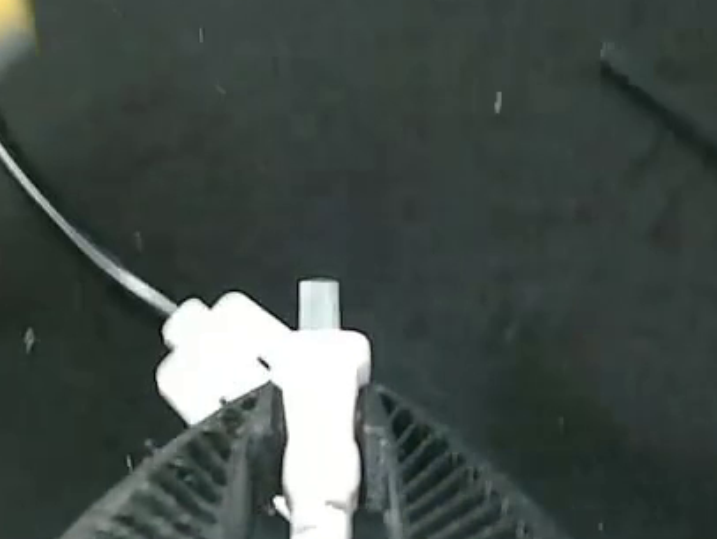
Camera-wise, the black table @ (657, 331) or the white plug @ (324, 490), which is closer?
white plug
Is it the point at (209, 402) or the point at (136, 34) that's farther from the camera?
point at (136, 34)
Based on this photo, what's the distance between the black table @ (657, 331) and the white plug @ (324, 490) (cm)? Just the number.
10
